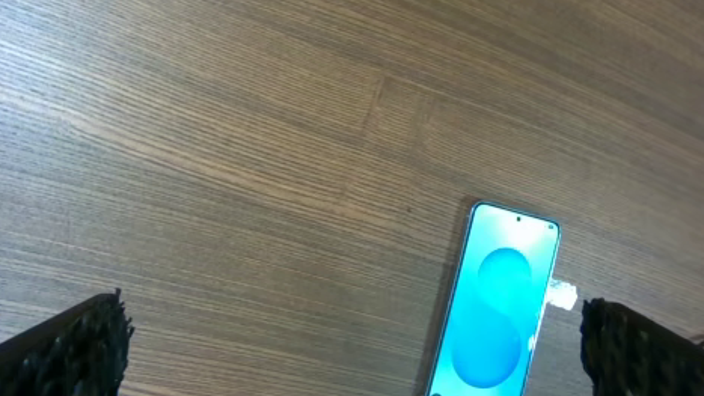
I need to know whether the phone at (492, 333) is less than 10 cm from the hand's fingertips. No
